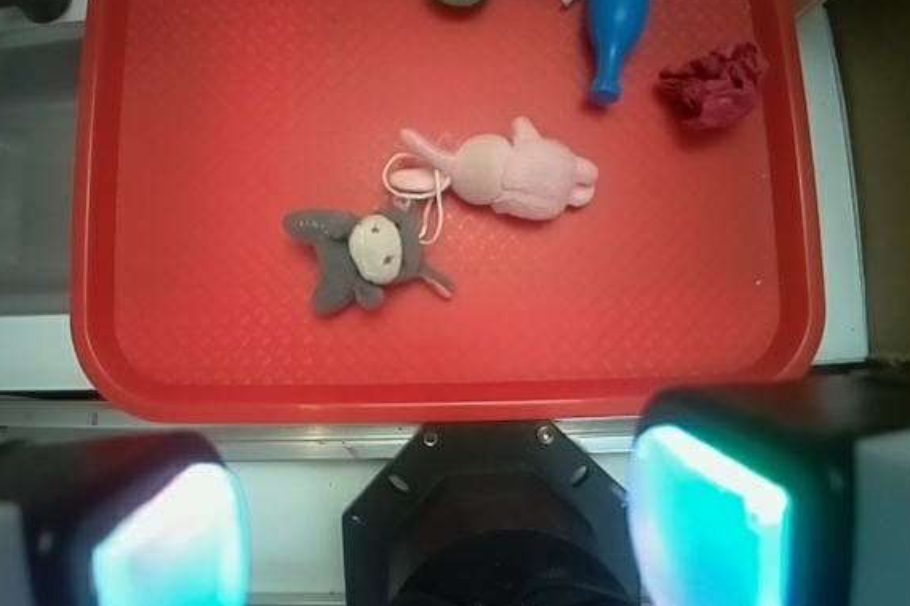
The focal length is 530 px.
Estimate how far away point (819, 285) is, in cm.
28.1
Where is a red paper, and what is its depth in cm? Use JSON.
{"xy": [710, 85], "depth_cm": 26.7}
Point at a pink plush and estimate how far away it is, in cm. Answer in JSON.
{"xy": [518, 171], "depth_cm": 26.1}
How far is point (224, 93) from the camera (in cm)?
29.5
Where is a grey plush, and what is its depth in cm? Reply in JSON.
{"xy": [362, 255], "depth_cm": 26.9}
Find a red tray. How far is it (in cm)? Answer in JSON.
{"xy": [216, 66], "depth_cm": 29.6}
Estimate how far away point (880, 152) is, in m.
0.289
